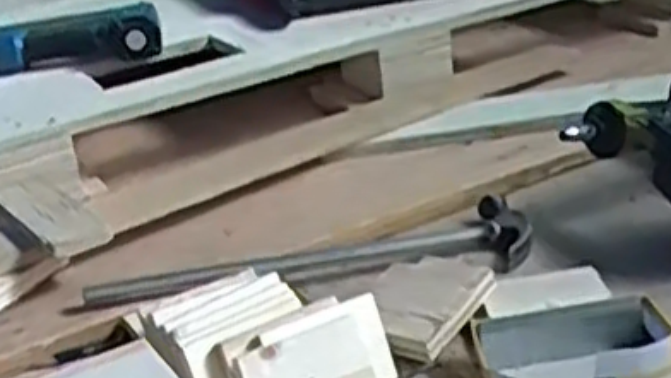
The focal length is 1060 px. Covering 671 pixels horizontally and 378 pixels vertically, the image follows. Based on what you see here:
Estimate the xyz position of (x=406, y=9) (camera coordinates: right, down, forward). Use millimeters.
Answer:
(77, -194, 1140)

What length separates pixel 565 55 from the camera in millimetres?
1194

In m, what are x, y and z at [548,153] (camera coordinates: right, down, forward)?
(0.207, -0.035, 1.024)

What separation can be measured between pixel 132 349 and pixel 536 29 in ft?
2.616

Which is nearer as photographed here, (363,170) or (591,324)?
(591,324)

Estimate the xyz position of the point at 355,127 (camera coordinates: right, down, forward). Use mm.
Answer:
(19, -60, 1035)

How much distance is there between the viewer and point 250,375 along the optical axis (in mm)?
675

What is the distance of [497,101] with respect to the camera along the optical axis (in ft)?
3.580

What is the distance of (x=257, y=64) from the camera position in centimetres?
103.1

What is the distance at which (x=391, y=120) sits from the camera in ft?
3.477

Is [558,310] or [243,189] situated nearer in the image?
[558,310]

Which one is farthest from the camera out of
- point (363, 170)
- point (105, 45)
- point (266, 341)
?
point (105, 45)

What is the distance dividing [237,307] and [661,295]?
0.319 metres

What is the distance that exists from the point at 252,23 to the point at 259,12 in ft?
0.045

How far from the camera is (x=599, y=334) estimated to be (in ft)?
2.398

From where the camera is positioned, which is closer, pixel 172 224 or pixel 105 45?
pixel 172 224

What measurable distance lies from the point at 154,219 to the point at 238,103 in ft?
0.733

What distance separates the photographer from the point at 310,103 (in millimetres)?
1176

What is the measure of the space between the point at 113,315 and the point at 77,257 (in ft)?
0.270

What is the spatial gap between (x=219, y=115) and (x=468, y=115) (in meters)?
0.252

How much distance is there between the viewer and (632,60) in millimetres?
1178

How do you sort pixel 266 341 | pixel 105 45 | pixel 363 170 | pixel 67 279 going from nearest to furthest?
pixel 266 341, pixel 67 279, pixel 363 170, pixel 105 45

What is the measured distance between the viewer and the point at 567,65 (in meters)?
1.166
